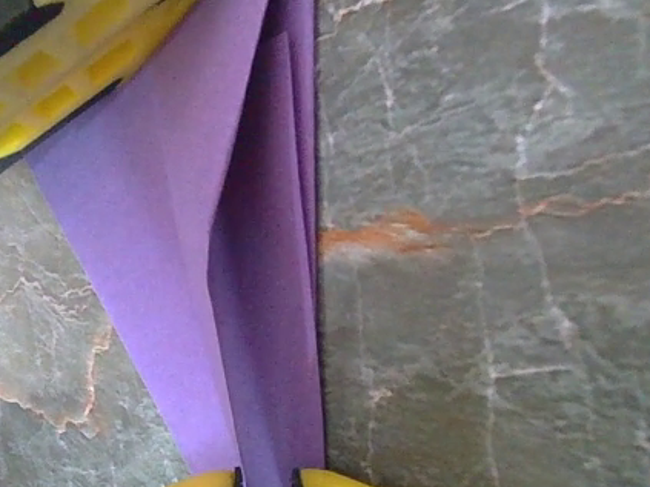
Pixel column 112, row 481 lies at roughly 5 inches from the camera.
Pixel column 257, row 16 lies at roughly 4 inches from the camera.
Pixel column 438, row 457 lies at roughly 3 inches from the camera.
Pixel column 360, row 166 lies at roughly 3 inches from the camera.
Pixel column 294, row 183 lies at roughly 4 inches from the camera.
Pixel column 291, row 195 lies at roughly 4 inches from the camera.
